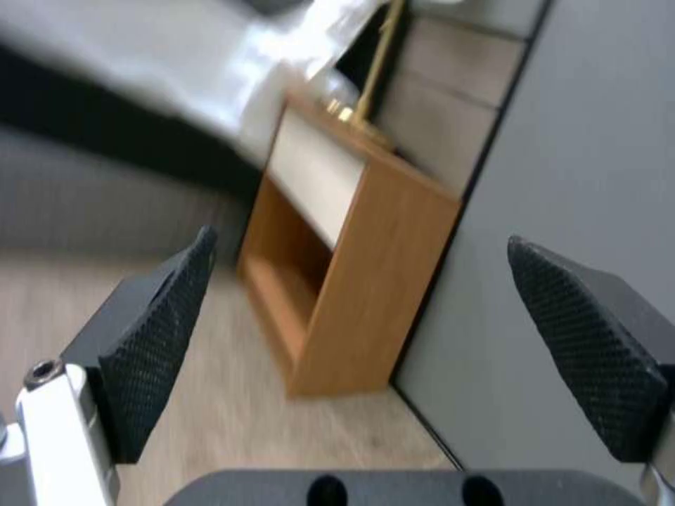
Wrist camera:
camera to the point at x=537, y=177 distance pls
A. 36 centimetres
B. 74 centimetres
B. 74 centimetres
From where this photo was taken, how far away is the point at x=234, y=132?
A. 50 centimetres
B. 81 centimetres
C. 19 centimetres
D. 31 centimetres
B. 81 centimetres
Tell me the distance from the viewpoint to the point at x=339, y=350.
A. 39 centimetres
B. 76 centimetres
B. 76 centimetres
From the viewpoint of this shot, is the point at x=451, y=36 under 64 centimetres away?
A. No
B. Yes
A. No
